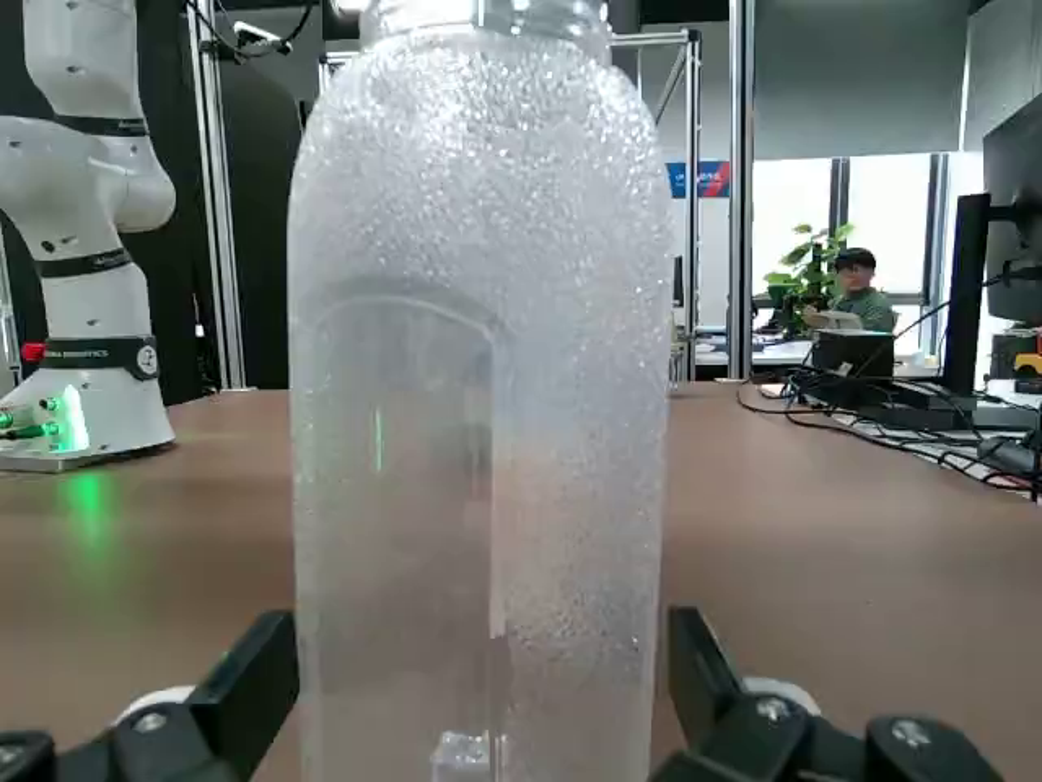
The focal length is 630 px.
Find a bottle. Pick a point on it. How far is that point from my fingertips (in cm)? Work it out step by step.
Where the fingertips would meet: pixel (488, 614), depth ≈ 15.6 cm
Bottle: pixel (482, 264), depth ≈ 11.3 cm
Ahead = object depth - fingertip depth = 11.3 - 15.6 = -4.3 cm
Right of the fingertips ≈ 0.1 cm
Down from the fingertips ≈ -7.8 cm
Straight-line distance = √(ahead² + right² + down²) = √((-4.3)² + 0.1² + (-7.8)²) = 8.9 cm
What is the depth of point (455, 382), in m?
0.116
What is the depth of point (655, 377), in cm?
12.5
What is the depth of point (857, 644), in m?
0.320
